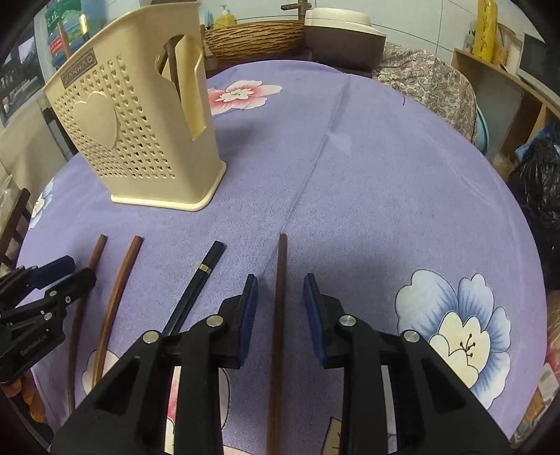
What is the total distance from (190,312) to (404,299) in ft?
0.451

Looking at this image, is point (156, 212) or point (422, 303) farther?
point (156, 212)

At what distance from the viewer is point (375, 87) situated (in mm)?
320

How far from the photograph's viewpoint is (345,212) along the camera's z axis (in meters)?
0.160

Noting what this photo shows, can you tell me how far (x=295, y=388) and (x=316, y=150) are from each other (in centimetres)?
20.1

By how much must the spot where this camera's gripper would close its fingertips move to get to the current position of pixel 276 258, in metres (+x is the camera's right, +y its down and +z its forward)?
(-0.004, -0.015, 0.012)

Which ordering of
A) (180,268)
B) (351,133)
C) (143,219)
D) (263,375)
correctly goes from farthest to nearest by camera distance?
(351,133) → (143,219) → (180,268) → (263,375)

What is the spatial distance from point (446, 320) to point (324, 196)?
135 millimetres

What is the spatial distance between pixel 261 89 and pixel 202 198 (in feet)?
0.869

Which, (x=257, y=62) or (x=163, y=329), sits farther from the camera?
(x=257, y=62)

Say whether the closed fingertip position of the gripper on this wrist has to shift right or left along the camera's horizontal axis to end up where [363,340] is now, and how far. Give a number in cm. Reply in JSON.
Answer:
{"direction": "right", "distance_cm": 2.8}

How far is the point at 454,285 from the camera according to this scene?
0.117m

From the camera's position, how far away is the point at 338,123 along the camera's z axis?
237 mm

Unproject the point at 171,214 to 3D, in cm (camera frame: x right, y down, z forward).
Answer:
(-9.3, -1.0, 16.8)

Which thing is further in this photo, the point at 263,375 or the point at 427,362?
the point at 263,375

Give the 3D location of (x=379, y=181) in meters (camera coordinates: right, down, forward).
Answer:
(0.089, -0.040, 0.179)

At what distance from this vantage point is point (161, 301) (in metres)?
0.124

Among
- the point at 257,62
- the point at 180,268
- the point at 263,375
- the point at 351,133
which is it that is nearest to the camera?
the point at 263,375

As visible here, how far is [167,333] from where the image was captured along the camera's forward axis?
4.26 inches

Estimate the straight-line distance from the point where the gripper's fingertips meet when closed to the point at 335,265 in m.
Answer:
0.037

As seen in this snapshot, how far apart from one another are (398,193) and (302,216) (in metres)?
0.092

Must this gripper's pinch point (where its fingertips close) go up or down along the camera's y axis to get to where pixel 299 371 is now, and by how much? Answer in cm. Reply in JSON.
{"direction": "down", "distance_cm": 4.4}

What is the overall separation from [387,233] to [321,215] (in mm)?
52

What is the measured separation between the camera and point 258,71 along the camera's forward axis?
0.367 metres

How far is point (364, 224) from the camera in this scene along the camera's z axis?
6.03 inches

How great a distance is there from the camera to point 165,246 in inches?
5.89

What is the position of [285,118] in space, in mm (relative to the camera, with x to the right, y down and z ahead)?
(5, -134, 247)
